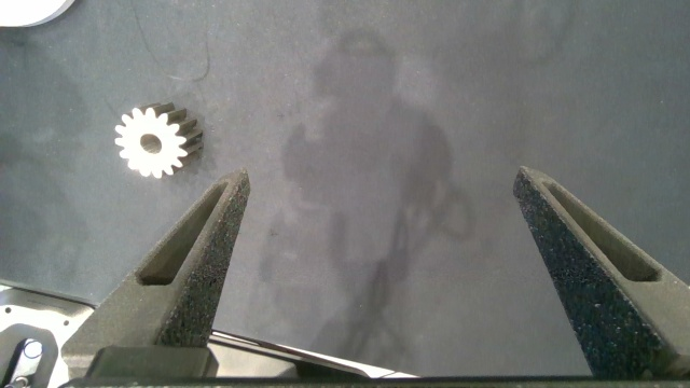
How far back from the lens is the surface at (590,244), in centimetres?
8.7 centimetres
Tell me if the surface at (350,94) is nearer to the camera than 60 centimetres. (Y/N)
Y
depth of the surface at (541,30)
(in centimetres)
24.4 centimetres
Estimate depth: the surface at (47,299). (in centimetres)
38.8 centimetres
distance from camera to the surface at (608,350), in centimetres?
7.9 centimetres
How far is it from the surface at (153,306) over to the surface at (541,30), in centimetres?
28.2 centimetres
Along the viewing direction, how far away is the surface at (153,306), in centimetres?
7.0 centimetres
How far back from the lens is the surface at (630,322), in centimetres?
7.2 centimetres
